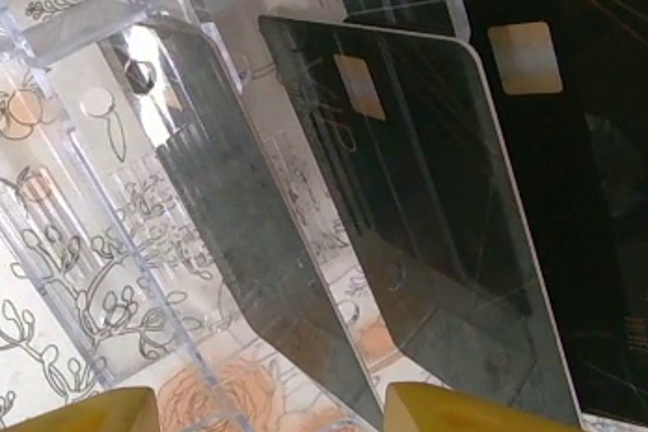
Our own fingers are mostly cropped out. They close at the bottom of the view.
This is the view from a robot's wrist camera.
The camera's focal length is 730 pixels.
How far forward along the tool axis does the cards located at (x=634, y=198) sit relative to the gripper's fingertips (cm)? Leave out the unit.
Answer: 2.0
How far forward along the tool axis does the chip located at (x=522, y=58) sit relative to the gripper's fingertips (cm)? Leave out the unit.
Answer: 2.6
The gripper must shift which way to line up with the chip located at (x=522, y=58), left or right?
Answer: right
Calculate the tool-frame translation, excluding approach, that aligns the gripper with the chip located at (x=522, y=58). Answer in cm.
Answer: right: 3.5, then up: 4.0
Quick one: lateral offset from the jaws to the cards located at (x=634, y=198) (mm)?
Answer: right: 51
